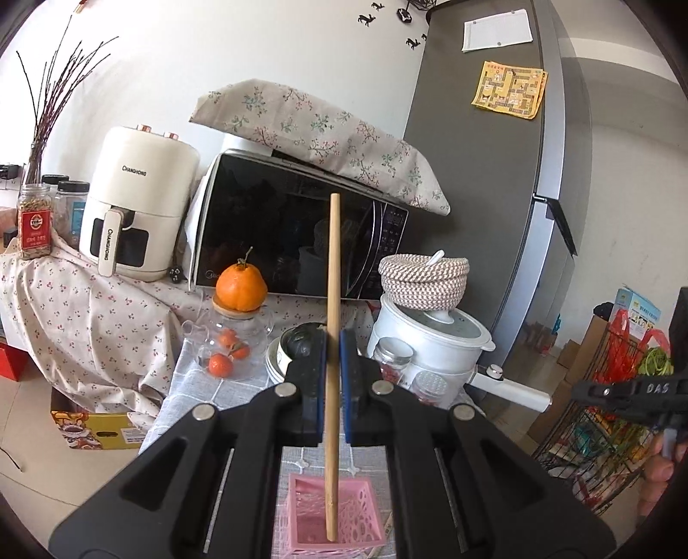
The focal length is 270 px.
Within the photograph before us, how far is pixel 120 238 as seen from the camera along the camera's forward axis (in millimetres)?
340

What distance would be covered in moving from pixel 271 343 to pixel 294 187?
0.29m

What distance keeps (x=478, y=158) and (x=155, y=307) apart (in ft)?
2.86

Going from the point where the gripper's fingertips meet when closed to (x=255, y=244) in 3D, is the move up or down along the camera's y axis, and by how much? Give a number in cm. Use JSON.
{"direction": "up", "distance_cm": 8.4}

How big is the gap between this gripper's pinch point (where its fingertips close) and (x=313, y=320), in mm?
514

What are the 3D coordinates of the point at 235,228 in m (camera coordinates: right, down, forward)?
(-0.169, -0.075, 0.440)

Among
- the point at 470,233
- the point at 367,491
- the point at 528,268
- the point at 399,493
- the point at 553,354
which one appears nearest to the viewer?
the point at 399,493

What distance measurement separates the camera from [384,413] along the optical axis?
0.238 ft

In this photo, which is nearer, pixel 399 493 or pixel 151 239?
pixel 399 493

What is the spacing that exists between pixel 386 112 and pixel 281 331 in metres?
0.84

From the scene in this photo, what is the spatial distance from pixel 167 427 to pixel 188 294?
0.882ft

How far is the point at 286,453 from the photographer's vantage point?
288 millimetres

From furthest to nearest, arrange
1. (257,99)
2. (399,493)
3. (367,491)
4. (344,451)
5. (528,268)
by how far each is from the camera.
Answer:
(528,268) → (257,99) → (344,451) → (367,491) → (399,493)

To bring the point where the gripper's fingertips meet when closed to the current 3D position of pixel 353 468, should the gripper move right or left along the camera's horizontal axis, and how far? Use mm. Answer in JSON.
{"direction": "right", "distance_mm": 30}

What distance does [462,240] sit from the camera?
2.207 feet

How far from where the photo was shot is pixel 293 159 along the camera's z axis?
46.2 cm

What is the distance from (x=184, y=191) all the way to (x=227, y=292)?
0.26 m

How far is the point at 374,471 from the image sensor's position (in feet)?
0.95

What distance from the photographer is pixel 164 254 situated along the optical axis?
460mm

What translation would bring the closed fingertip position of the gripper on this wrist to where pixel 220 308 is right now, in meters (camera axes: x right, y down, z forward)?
(-0.173, 0.024, 0.252)

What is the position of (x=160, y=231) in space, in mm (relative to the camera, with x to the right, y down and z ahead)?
(-333, -77, 432)

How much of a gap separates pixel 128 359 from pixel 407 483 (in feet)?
1.87

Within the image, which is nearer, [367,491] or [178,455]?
[178,455]

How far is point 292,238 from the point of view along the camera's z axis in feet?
1.66

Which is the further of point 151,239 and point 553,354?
point 553,354

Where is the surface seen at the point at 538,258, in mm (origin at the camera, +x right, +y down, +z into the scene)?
(482, -29, 481)

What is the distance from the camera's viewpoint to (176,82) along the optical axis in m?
0.51
